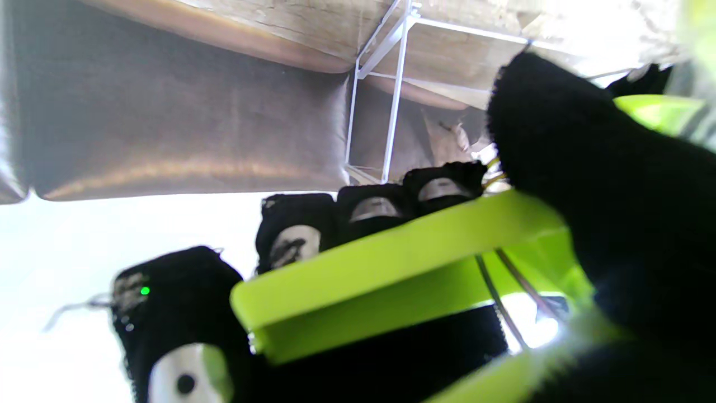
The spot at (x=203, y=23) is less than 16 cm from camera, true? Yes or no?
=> no
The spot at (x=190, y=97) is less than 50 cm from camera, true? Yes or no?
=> yes
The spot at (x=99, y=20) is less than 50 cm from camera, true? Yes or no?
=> yes
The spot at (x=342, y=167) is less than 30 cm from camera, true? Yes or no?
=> no
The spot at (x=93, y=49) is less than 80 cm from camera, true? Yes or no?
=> yes
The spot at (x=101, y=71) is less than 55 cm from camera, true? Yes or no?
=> yes
